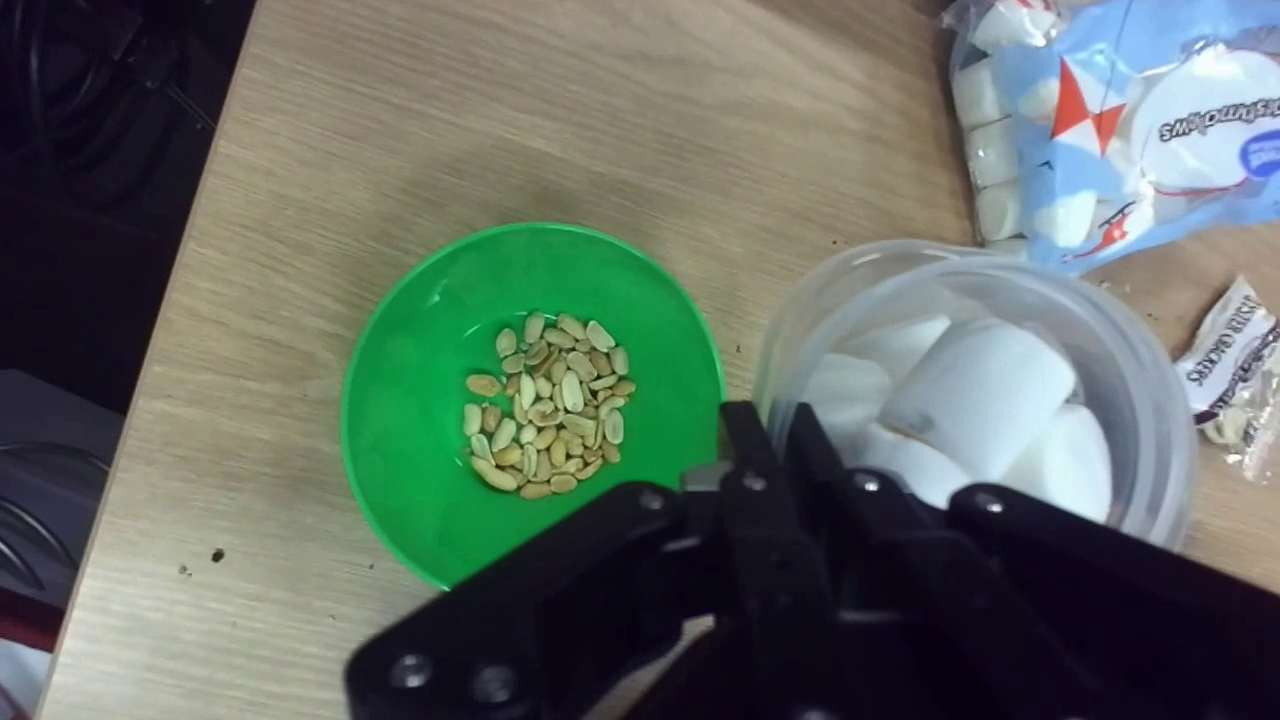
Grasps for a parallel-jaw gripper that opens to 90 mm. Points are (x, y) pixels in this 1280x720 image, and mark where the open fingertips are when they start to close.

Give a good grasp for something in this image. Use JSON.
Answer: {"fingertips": [[453, 186], [491, 323]]}

